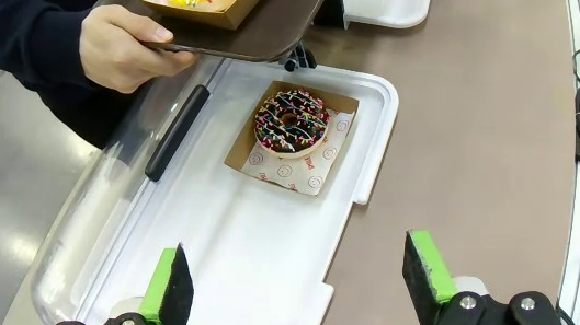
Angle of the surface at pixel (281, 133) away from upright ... 80°
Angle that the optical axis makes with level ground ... 60°
